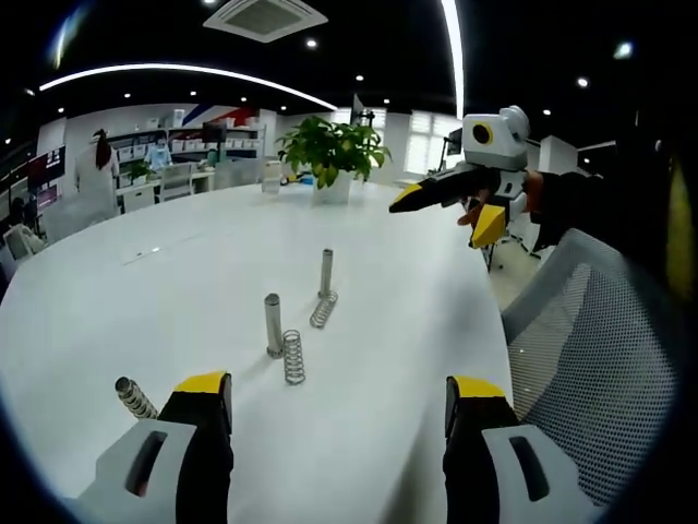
distance the surface at (269, 218) and the surface at (319, 407)
Measure in mm.
Going straight from the surface at (269, 218) to the surface at (319, 407) covers 510 millimeters.

Please estimate how far the surface at (458, 368) lies from the surface at (310, 153). Measure in mm.
Going straight from the surface at (458, 368) to the surface at (310, 153) covers 730 millimeters.

Distance from camera: which is greater, the surface at (522, 357) or the surface at (319, 407)?
Comparing the surface at (522, 357) with the surface at (319, 407), the object at greater depth is the surface at (522, 357).

Where along the depth axis is the surface at (458, 368), counting from the camera? Measure in mm.
The surface at (458, 368) sits 184 millimeters from the camera.

